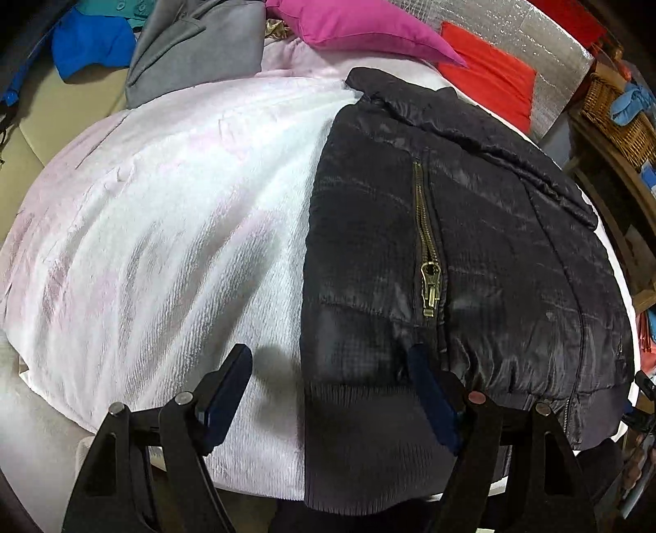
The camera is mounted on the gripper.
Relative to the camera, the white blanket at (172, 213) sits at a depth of 14.2cm.
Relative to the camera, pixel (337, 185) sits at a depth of 15.5cm.
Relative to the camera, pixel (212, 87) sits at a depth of 28.6cm.
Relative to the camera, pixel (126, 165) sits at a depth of 15.7cm.
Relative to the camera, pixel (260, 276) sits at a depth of 13.2cm.
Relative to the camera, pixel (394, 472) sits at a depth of 9.1cm.
